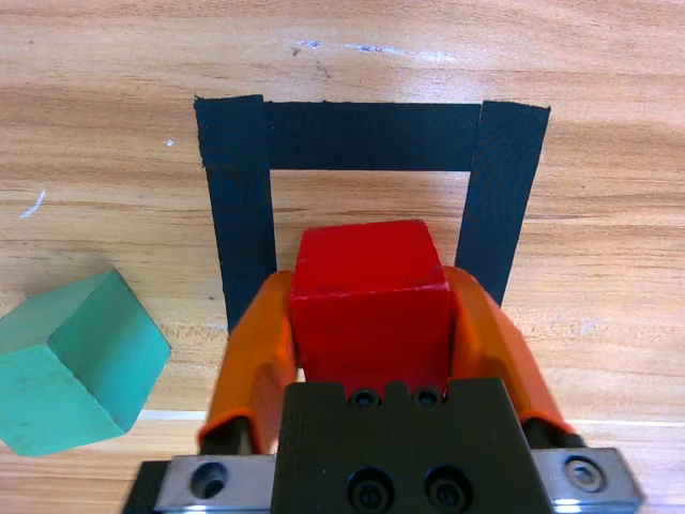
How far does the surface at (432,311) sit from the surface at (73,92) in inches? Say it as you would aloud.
five inches

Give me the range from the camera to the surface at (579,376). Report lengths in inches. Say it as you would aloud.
seven inches

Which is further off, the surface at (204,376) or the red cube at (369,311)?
the surface at (204,376)

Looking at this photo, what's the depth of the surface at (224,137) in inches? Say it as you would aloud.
five inches

